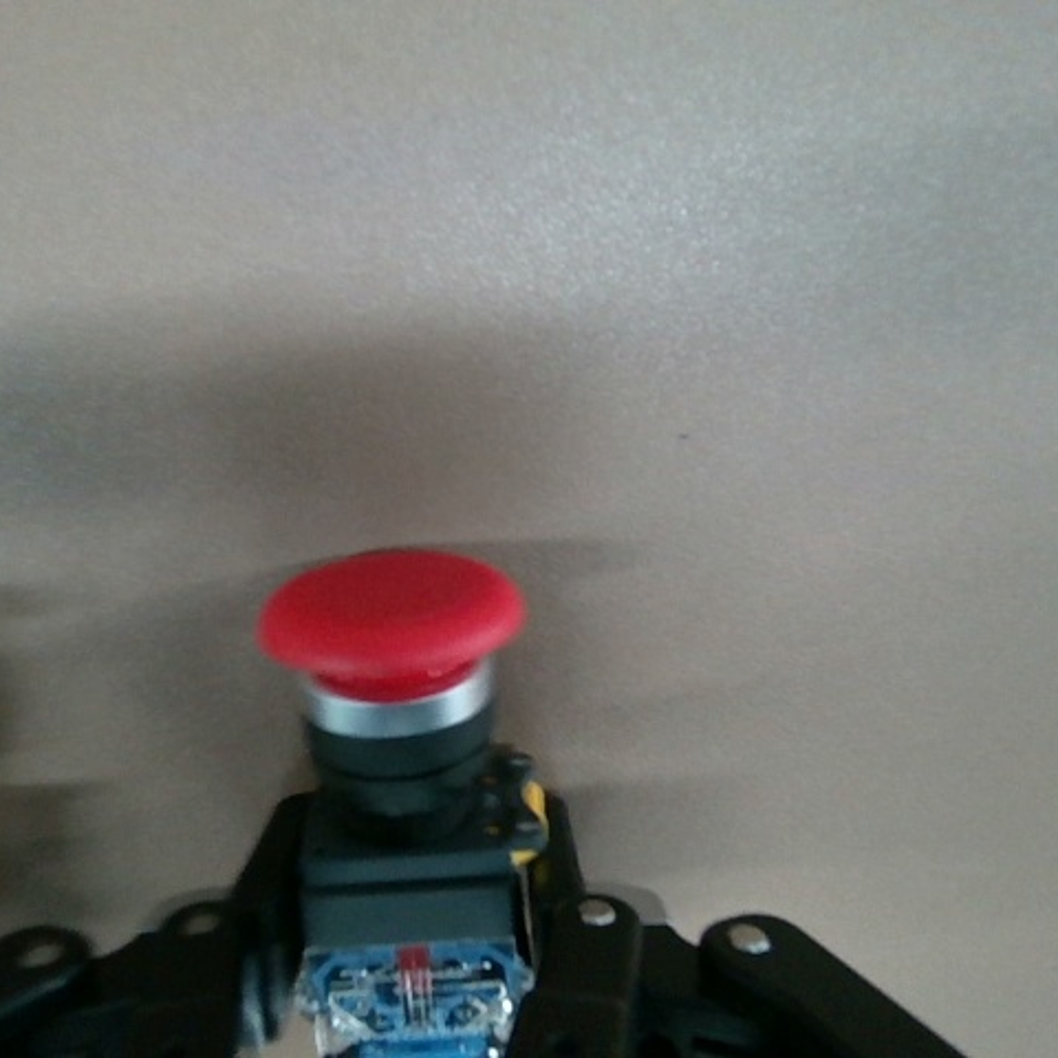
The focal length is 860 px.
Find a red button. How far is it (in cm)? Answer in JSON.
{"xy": [386, 627], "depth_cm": 12.3}
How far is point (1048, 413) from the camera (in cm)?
14.5
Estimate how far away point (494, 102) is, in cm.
13.0
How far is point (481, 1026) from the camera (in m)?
0.134
